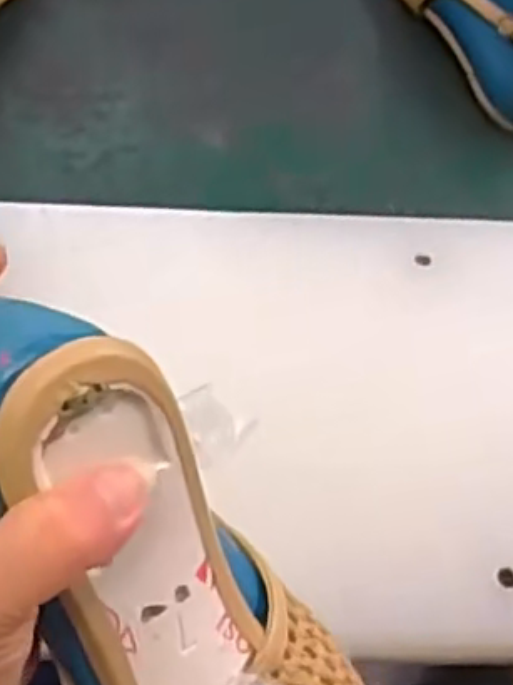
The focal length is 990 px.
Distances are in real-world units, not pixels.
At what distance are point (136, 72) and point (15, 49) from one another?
0.248 feet

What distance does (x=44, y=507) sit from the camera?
226 millimetres

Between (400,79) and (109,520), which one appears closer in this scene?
(109,520)

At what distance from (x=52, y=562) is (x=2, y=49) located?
479 millimetres

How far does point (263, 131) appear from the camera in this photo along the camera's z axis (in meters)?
0.64

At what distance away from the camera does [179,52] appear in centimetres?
66.0

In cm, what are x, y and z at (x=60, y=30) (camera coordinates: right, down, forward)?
(-12.5, -19.5, 65.1)

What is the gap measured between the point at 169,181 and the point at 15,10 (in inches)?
6.28

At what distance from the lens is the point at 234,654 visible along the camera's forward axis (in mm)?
279

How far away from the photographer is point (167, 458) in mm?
256

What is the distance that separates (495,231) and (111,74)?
0.866 ft

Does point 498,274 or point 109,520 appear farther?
point 498,274

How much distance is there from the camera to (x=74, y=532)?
22.6cm

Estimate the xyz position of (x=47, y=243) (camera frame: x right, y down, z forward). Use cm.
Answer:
(-10.8, -5.0, 51.2)

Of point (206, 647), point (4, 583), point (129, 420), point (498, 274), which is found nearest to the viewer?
point (4, 583)

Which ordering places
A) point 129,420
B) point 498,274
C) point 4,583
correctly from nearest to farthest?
point 4,583 < point 129,420 < point 498,274

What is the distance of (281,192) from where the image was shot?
62.8 cm

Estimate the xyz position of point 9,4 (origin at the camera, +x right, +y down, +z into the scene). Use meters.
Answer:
(-0.158, -0.212, 0.651)

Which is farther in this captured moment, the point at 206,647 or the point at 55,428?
the point at 206,647

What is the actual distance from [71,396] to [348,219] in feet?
1.09

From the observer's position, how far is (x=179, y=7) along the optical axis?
680mm

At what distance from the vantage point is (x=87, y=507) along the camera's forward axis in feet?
0.75

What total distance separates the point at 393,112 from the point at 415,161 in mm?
38
